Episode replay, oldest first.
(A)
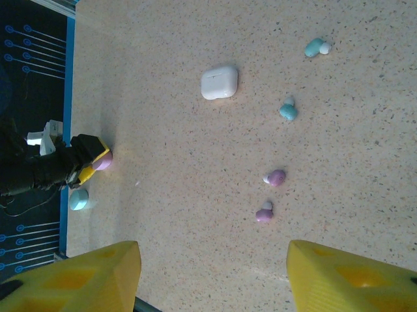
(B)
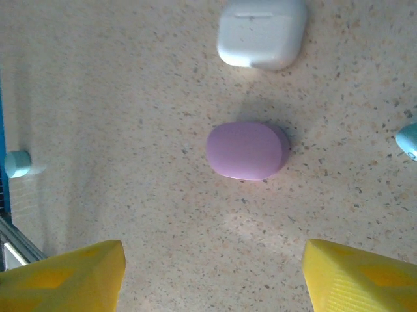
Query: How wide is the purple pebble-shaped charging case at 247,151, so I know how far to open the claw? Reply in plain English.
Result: For the purple pebble-shaped charging case at 247,151, the width is 0.040 meters.
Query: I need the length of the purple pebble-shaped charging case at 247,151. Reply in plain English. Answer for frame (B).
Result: The true length of the purple pebble-shaped charging case at 247,151, not its pixel size, is 0.061 meters.
